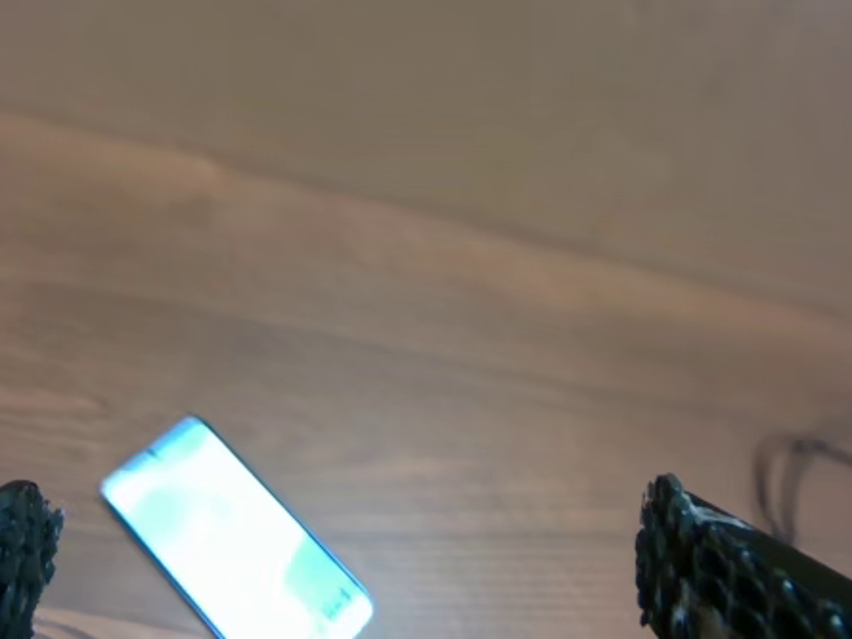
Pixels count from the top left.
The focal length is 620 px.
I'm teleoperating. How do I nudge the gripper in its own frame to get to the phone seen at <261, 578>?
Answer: Left 2.1 inches, down 9.0 inches, forward 6.9 inches
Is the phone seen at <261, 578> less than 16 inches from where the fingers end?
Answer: Yes
